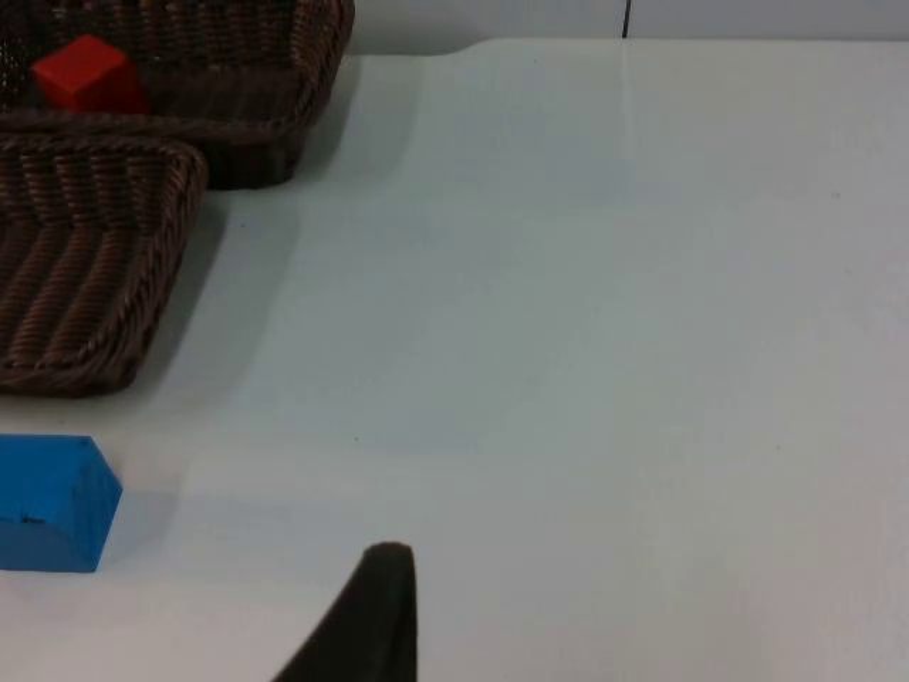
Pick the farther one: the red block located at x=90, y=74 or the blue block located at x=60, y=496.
Farther: the red block
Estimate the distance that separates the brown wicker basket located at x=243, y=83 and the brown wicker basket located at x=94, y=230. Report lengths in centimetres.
Straight line: 18.1 cm.
